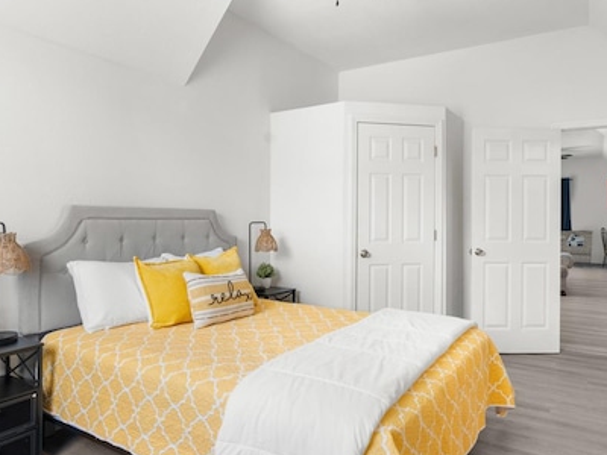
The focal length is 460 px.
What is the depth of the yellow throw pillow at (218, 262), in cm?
314.3
